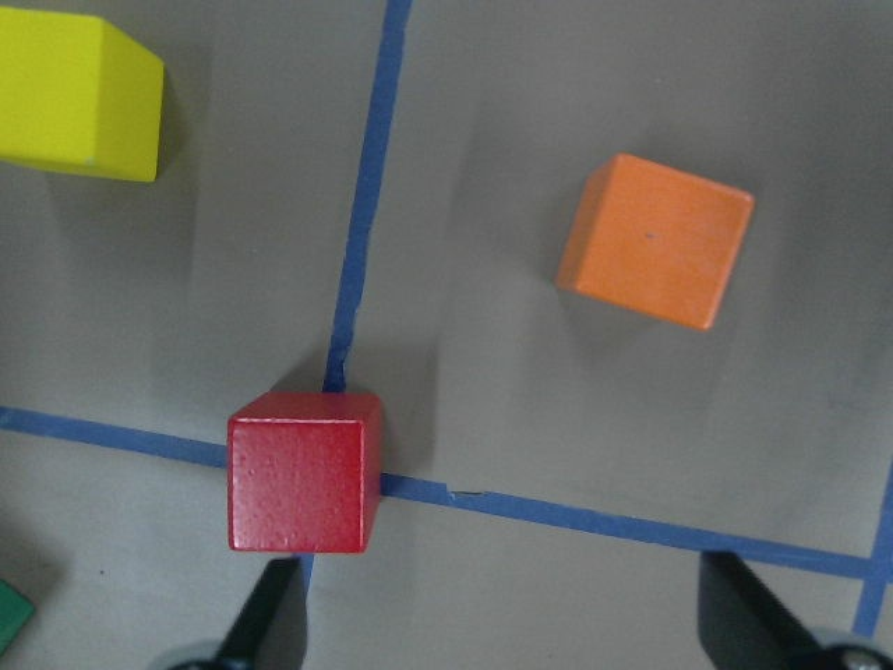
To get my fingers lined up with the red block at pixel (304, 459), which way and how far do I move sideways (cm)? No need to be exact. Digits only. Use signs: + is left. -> 6
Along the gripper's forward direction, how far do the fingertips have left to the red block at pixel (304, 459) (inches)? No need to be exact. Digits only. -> 3
